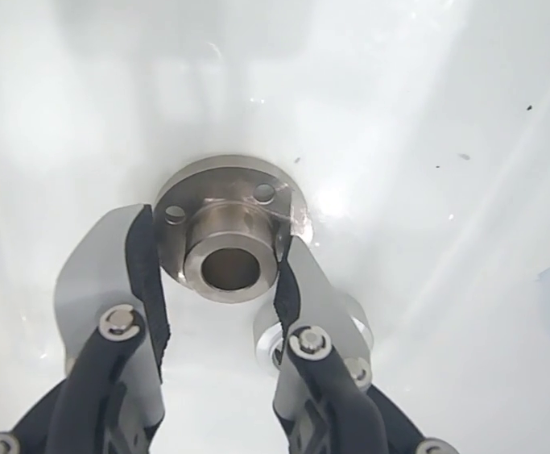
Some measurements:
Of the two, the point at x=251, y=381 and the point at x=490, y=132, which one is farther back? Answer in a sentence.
That's the point at x=251, y=381.
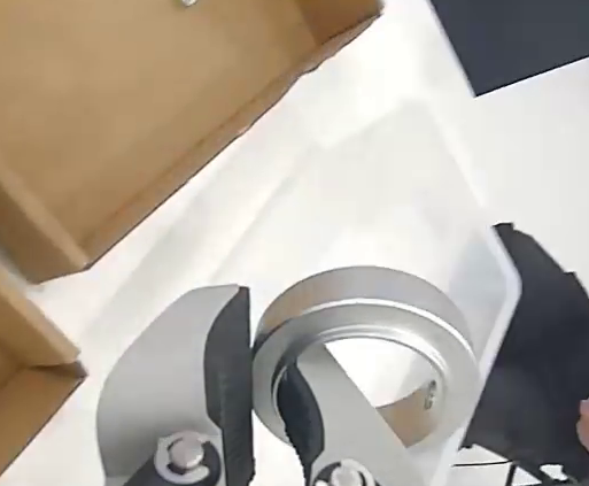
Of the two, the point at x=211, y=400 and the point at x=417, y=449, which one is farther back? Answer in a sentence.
That's the point at x=417, y=449.
